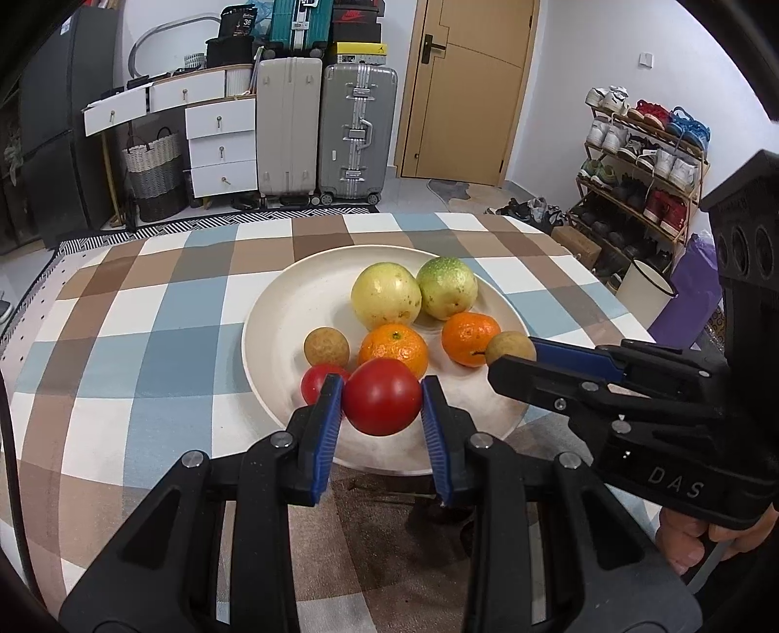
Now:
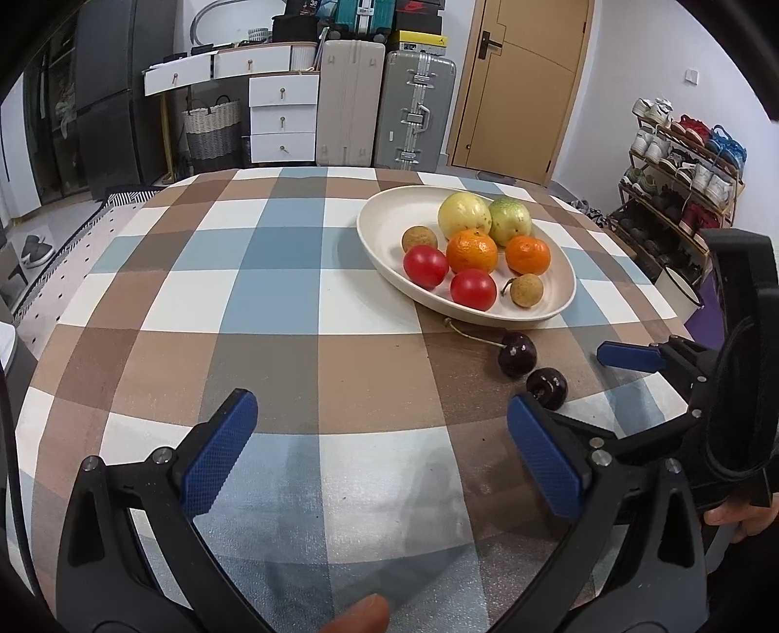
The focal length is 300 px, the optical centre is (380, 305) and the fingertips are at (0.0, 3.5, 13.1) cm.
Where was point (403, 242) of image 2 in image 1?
[305, 351]
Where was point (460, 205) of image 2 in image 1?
[376, 285]
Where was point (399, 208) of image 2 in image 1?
[309, 286]
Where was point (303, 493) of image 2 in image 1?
out of view
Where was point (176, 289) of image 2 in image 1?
[82, 423]
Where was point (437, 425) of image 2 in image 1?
[351, 592]
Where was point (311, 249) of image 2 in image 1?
[208, 360]
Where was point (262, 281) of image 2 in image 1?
[156, 415]
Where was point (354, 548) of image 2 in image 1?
out of view
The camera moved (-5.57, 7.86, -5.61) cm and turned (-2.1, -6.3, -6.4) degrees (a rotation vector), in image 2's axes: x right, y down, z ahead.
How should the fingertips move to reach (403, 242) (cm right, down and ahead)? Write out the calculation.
Match in image 1: (305, 351)
Lens distortion: small
With the camera's turn undone = (305, 351) rotated by (2.1, 6.3, 6.4) degrees = (336, 332)
Disparity in y = 332 − 242 = 90 px
Pixels from centre = 332 − 305 = 27 px
Depth = (focal length × move down − pixels from centre × move ahead) / disparity = (300 × 7.86 − 27 × (-5.61)) / 90 = (2358 − (-151.47)) / 90 = 2509.47 / 90 = 27.9 cm
Right of the camera = (x − centre x) × depth / focal length = (403 − 380) × 27.9 / 300 = 2.1 cm
Down from the camera = (y − centre y) × depth / focal length = (242 − 305) × 27.9 / 300 = -5.9 cm
From the fingertips = (right, down, depth) − fingertips = (2.1, -5.9, 27.9) − (0.0, 3.5, 13.1) = (2.1, -9.4, 14.8) cm
Would the fingertips close on that exact spot? no
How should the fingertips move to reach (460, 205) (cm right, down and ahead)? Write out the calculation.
Match in image 1: (376, 285)
Lens distortion: too large to triangulate
Depth ≈ 27.9 cm
Right of the camera ≈ 7.9 cm
Down from the camera ≈ -9.9 cm
From the fingertips = (right, down, depth) − fingertips = (7.9, -9.9, 27.9) − (0.0, 3.5, 13.1) = (7.9, -13.4, 14.8) cm
Would the fingertips close on that exact spot? no
